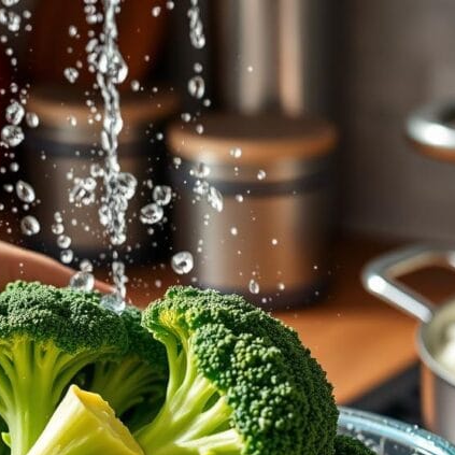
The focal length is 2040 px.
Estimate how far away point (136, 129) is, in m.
0.65
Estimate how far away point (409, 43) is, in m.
1.59
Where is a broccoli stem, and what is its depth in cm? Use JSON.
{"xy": [54, 449], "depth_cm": 61.6}
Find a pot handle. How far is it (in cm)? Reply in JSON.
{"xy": [417, 261], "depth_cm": 111.5}
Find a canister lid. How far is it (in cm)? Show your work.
Location: (251, 140)
Edge pixels: (167, 140), (337, 136)
Size in the image = √((337 − 167)² + (140 − 136)²) = 170 px
True size ≈ 10.6 cm
Depth = focal length × true size ÷ size in the image = 2040 × 10.6 ÷ 170 = 127.2 cm
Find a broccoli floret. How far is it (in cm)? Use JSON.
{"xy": [232, 398], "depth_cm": 61.4}
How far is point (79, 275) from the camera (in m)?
0.67
